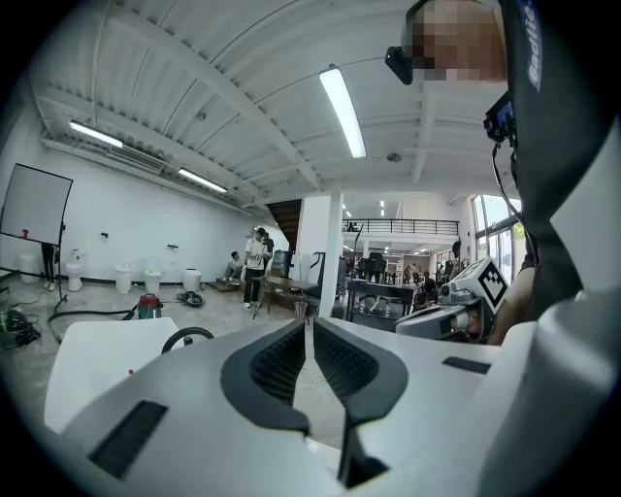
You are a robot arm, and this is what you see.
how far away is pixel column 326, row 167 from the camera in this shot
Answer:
Around 8.8 ft
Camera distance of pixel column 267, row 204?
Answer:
Around 14.4 ft
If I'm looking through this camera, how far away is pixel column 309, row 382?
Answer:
Around 3.6 ft
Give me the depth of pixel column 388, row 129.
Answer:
Around 5.0 ft
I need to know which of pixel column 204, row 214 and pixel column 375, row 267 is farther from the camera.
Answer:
Pixel column 204, row 214
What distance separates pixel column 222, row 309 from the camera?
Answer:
Around 8.4 ft
